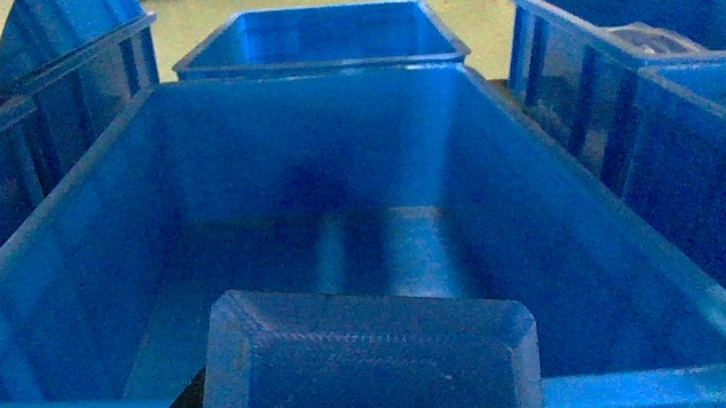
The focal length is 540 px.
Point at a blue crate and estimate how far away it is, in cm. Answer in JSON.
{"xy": [285, 42], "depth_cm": 93.0}
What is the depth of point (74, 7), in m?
0.702
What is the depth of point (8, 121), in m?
0.497
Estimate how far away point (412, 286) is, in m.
0.490
